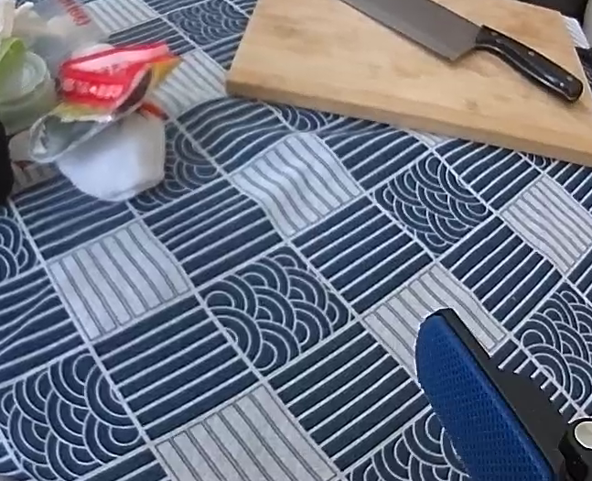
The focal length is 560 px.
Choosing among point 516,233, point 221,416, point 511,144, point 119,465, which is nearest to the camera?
point 119,465

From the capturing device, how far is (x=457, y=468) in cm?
30.8

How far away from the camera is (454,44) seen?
50.9 cm

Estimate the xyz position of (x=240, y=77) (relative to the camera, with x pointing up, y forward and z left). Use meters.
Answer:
(0.138, 0.464, 0.046)

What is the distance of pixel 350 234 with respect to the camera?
15.74 inches

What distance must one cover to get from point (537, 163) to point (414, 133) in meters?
0.116

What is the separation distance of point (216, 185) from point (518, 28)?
386 millimetres

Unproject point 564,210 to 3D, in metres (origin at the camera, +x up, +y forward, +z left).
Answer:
(0.017, 0.431, -0.225)

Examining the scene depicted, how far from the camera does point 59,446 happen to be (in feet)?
0.945

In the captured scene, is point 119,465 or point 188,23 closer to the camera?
point 119,465

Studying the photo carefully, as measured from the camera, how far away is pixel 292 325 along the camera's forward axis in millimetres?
353

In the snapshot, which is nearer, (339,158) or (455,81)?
(339,158)

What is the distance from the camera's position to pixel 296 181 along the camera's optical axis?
0.417 m

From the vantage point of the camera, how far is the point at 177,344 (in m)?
0.337

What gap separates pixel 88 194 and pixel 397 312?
0.760 ft

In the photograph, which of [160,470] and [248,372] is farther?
[248,372]

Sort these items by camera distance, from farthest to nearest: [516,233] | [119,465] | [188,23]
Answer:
1. [188,23]
2. [516,233]
3. [119,465]

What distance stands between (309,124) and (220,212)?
12.0cm

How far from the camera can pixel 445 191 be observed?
43.3 cm

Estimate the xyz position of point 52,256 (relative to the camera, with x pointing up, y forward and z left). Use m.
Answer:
(-0.014, 0.361, 0.165)

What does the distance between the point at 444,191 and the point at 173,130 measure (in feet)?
0.730

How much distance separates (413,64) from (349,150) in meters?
0.127

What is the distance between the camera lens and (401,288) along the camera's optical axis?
1.240 feet
